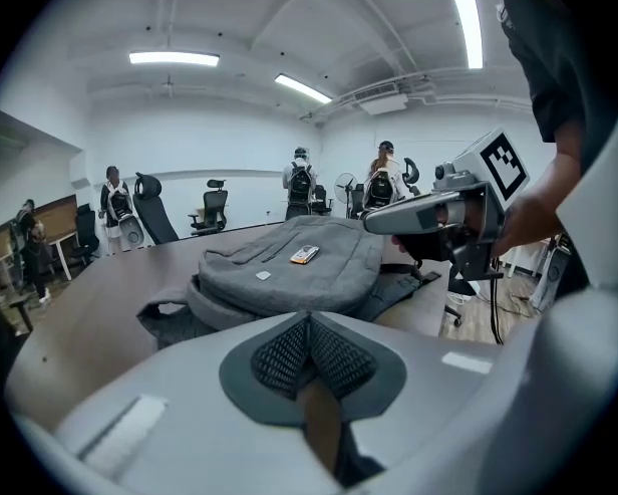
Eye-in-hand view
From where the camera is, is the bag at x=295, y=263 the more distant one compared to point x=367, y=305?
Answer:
yes
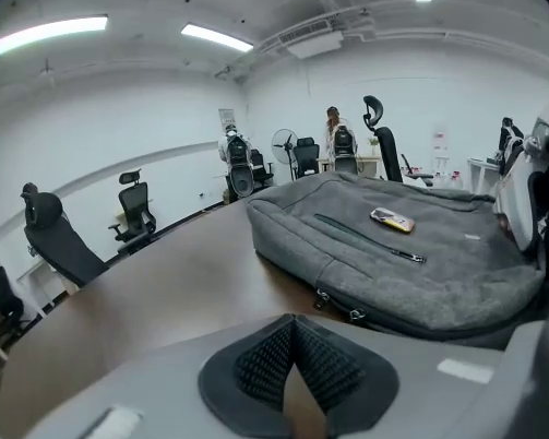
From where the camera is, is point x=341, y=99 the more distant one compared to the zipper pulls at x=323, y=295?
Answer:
yes
